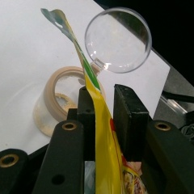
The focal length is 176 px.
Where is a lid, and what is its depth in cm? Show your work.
Location: (118, 39)
Endpoints: (85, 40), (151, 40)
Span in pixels = 151 - 85 = 66 px
Real span: about 7.7 cm
Depth = focal length * real span / span in pixels = 176 * 7.7 / 66 = 20.5 cm
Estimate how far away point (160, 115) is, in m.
1.38
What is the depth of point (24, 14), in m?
0.35
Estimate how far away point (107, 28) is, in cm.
20.4
